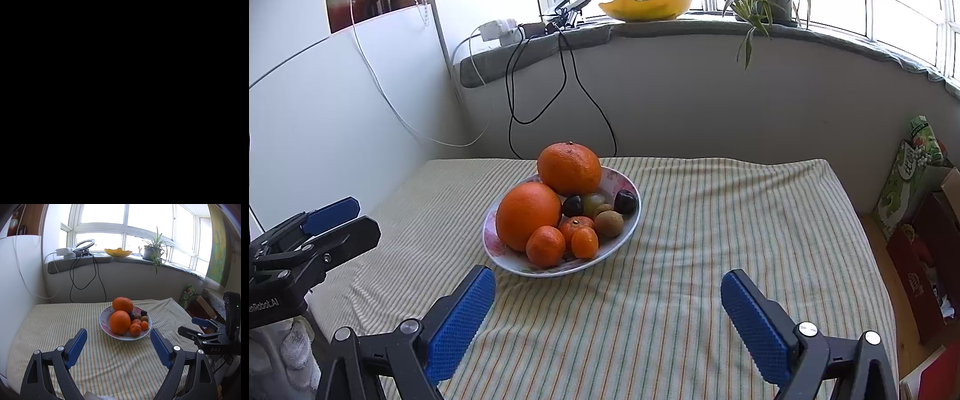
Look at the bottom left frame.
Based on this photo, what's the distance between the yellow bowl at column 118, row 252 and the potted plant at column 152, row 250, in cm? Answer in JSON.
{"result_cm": 22.5}
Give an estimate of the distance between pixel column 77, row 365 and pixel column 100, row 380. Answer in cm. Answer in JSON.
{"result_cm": 7.0}
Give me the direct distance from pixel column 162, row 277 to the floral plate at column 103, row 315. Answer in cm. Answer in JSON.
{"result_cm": 56.7}
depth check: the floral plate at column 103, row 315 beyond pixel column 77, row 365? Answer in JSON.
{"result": true}
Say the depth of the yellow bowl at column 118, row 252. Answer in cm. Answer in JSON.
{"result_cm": 49.0}
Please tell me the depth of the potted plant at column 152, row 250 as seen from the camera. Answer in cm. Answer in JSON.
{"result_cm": 50.4}
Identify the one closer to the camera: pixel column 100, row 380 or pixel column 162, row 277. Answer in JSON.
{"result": "pixel column 100, row 380"}
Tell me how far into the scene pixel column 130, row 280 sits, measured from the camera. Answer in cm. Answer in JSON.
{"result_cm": 60.4}
